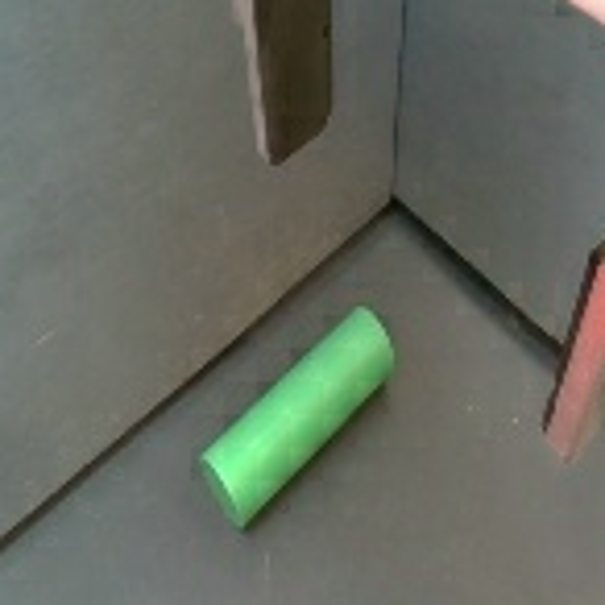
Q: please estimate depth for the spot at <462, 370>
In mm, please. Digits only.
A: 348
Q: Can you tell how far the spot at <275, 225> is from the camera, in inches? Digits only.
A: 14.8
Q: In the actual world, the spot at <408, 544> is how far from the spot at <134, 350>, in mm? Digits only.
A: 156
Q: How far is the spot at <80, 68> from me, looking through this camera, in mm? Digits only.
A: 336
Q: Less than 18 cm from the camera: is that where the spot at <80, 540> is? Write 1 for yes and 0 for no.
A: 0
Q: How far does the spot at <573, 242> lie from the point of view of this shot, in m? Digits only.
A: 0.340
